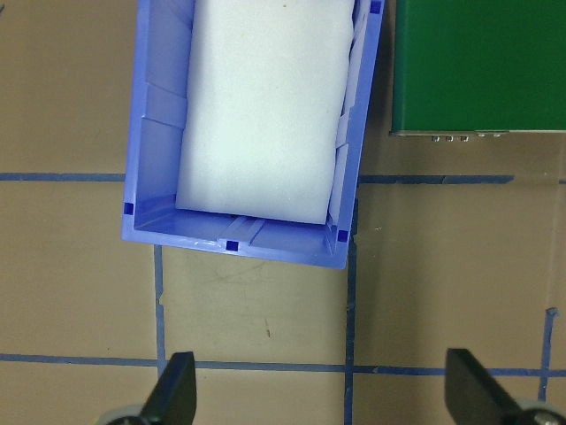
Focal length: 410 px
In this image, the depth of the point at (389, 274) is roughly 19.5 inches.
The point at (103, 158) appears at a camera distance of 19.6 inches.
Between the point at (34, 412) and the point at (543, 38), the object deeper in the scene is the point at (34, 412).
In this image, the depth of the point at (516, 42) is roughly 15.4 inches.
